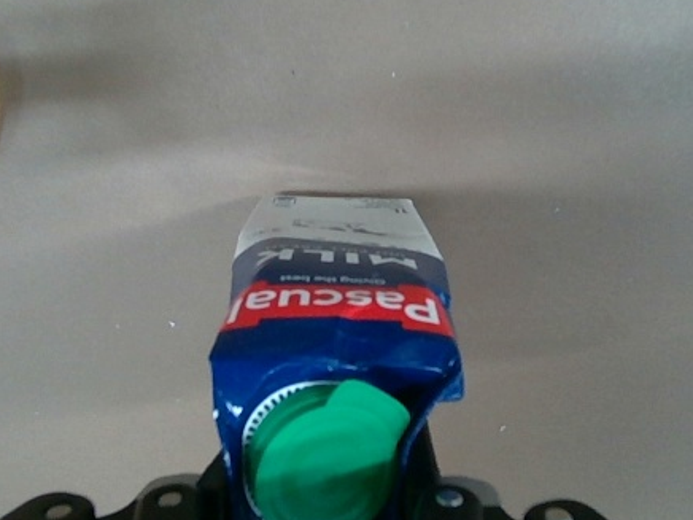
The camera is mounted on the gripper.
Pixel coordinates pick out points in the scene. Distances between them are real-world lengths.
Q1. Between the point at [32, 38] and the point at [600, 221], how far is it?
A1. around 294 mm

Q2. What's the distance from my viewpoint to the point at [266, 121]?
A2. around 302 mm

Q3. which one closer to camera, the point at [552, 107] or the point at [150, 469]?
A3. the point at [552, 107]

Q4. Range to the point at [32, 38]?
A4. around 294 mm

